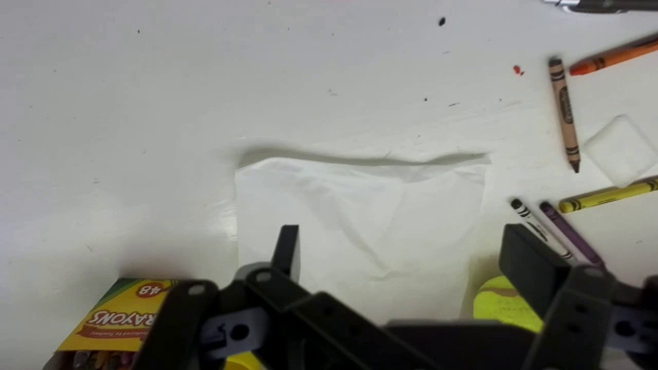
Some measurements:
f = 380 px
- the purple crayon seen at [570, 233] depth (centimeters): 32
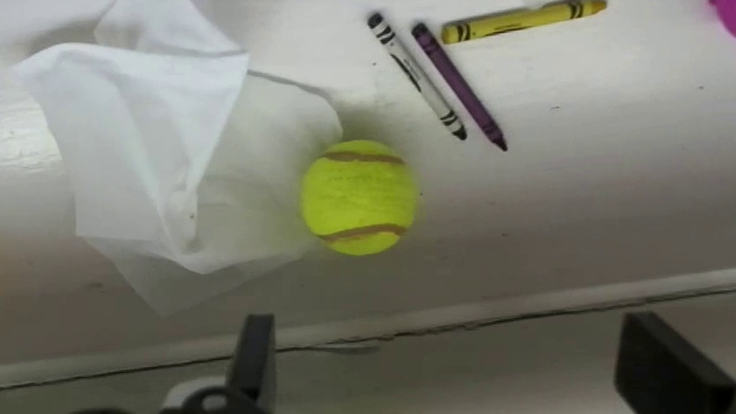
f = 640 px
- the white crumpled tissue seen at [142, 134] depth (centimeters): 36
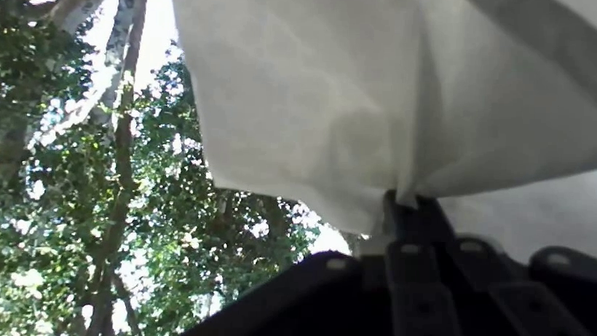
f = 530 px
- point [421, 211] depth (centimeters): 15
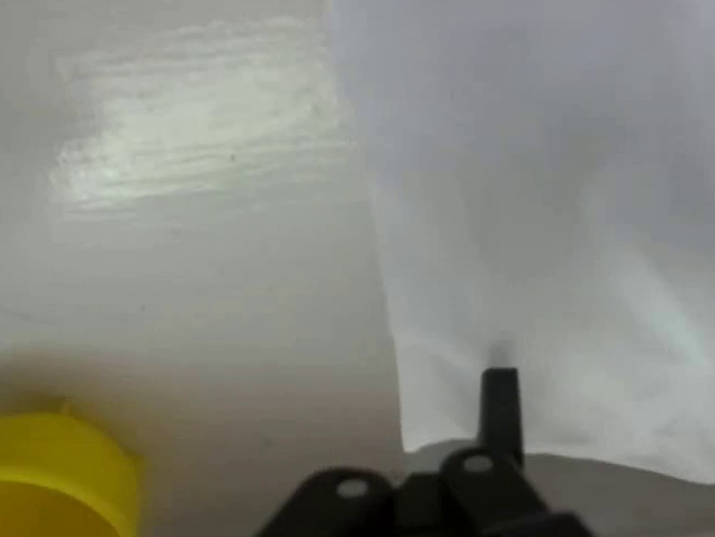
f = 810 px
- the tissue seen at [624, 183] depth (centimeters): 17
